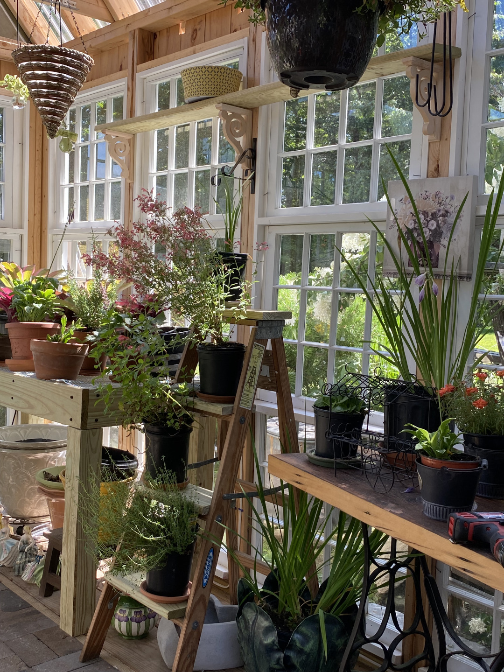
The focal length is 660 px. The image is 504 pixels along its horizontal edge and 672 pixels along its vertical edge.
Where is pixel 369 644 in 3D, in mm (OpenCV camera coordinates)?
(470, 1232, 2625)

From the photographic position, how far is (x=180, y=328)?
269 cm

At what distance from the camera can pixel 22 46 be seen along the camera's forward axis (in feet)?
8.75

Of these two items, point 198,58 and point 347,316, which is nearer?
point 347,316

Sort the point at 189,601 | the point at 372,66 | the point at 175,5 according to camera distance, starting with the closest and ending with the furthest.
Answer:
the point at 189,601 < the point at 372,66 < the point at 175,5

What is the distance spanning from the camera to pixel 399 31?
265cm

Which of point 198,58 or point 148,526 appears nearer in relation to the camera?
point 148,526

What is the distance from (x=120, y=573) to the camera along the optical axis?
88.4 inches

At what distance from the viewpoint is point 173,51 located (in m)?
3.82

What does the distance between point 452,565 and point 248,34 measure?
110 inches

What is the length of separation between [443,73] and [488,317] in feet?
3.00

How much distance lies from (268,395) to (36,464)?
47.7 inches

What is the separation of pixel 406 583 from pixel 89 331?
5.33 ft

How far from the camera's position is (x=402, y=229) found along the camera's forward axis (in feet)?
8.28

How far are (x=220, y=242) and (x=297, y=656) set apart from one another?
6.65 feet

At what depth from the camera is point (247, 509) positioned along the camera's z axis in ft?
10.4

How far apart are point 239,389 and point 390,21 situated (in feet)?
3.93

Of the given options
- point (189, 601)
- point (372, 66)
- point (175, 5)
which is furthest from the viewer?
point (175, 5)

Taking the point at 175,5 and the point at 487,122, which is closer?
the point at 487,122

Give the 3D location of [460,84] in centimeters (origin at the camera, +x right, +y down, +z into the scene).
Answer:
(76, -92, 240)

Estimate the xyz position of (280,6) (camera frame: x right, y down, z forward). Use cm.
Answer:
(6, -73, 146)

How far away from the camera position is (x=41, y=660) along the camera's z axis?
7.57 feet

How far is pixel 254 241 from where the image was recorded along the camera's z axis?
128 inches
